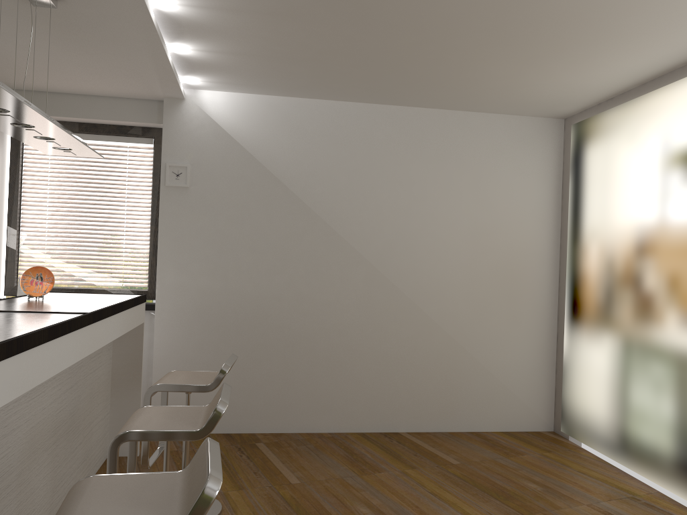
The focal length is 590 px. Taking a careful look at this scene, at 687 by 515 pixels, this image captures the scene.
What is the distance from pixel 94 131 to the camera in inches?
193

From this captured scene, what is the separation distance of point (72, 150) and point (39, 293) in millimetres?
848

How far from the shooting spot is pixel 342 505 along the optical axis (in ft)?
11.4

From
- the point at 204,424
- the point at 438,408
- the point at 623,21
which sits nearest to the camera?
the point at 204,424

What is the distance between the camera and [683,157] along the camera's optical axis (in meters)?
3.74

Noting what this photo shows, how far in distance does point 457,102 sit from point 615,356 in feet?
7.57

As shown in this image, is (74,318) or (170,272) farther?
(170,272)

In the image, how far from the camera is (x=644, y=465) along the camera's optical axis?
400 centimetres

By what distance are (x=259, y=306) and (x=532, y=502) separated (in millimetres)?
2452

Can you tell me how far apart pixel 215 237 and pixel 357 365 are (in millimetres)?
1581

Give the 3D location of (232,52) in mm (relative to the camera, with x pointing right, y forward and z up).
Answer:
(-724, 3881, 1337)

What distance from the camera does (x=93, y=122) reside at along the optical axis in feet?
15.9

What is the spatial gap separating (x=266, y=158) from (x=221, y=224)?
65cm

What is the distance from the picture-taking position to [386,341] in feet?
16.4

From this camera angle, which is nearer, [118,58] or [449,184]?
[118,58]

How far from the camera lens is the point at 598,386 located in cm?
456

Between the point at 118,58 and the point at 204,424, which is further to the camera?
the point at 118,58

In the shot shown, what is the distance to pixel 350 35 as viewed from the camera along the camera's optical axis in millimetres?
3516

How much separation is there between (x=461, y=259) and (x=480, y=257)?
17 cm

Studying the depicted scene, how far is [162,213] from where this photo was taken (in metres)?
4.72

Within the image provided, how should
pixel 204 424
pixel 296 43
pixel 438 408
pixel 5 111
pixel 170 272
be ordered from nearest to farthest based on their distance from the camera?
pixel 204 424, pixel 5 111, pixel 296 43, pixel 170 272, pixel 438 408

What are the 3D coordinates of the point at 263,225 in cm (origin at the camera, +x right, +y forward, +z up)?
(-65, 484, 26)

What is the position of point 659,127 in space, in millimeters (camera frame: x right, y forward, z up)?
(2114, 3984, 874)
